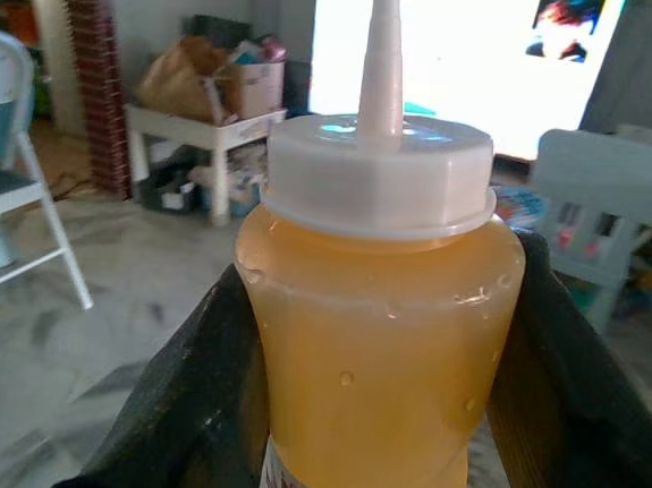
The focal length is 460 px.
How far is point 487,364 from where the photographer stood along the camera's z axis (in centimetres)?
7.0

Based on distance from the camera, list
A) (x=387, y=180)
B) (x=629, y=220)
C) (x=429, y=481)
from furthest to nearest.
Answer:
(x=629, y=220), (x=429, y=481), (x=387, y=180)

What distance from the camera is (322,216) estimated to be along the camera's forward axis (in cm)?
6.2

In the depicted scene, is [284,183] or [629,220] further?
[629,220]

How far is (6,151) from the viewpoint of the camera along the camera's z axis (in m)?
1.12

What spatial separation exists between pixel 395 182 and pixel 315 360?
28 millimetres

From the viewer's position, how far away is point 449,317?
6.2cm

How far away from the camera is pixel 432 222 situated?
62 mm

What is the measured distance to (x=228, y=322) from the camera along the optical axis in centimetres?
6.6

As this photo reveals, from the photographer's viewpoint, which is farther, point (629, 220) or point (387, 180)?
point (629, 220)

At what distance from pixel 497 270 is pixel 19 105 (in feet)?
4.14

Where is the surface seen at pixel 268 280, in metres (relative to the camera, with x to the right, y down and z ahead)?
(-0.008, 0.005, 0.066)

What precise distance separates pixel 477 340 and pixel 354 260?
0.02m

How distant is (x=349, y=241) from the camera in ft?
0.21

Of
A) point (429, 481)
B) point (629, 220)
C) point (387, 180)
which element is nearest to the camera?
point (387, 180)

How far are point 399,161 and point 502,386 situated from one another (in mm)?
44

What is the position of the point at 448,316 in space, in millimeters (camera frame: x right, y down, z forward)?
(16, 10, 61)

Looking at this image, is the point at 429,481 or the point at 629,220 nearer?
the point at 429,481

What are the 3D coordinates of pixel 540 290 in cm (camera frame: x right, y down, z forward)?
(3.2, 0.7, 6.8)

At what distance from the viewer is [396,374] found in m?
0.07

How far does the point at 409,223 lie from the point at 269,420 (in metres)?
0.04

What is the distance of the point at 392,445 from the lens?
73mm

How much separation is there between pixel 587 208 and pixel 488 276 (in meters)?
1.26
